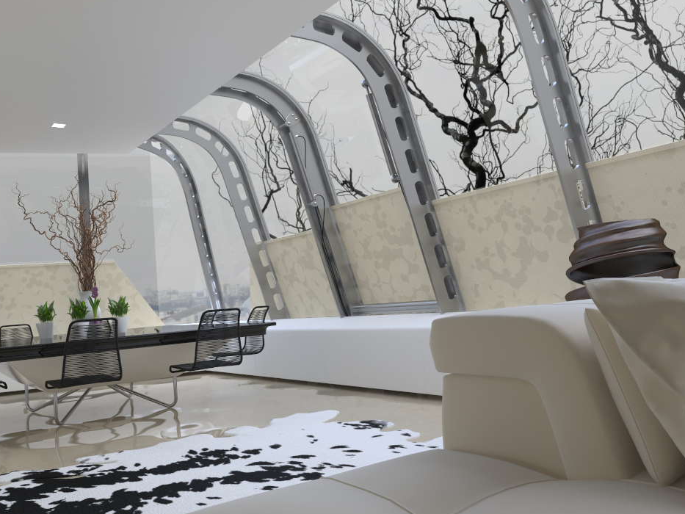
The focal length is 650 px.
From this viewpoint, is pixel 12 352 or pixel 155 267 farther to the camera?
pixel 155 267

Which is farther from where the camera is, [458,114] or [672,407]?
[458,114]

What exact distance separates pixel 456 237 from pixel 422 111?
1138 mm

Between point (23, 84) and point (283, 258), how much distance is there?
3.62m

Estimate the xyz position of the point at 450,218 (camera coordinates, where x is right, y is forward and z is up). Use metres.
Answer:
(0.94, 5.71, 0.34)

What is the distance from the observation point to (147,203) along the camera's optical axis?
9.31 metres

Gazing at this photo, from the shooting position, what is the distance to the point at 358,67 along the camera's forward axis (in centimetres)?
552

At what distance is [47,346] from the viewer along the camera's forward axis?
479 cm

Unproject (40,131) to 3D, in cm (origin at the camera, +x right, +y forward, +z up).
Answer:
(-316, 674, 131)

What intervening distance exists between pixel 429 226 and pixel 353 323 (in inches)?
53.4

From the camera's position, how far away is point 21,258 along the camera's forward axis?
8827 mm

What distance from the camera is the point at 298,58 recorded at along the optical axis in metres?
6.12

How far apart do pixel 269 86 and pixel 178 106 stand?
3.23 feet

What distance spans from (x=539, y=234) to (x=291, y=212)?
11.3 feet

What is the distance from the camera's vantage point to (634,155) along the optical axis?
14.0ft

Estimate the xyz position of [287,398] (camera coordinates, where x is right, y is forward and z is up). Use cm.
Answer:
(-54, 635, -138)

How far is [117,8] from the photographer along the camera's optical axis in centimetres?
418

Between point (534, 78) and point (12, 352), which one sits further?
point (12, 352)

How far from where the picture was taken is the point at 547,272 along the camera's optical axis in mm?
5110

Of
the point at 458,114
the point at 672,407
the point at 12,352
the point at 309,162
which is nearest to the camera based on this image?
the point at 672,407

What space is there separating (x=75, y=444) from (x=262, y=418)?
143 cm

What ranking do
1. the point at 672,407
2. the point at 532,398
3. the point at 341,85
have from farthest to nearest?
1. the point at 341,85
2. the point at 532,398
3. the point at 672,407

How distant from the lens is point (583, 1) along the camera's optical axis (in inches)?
169
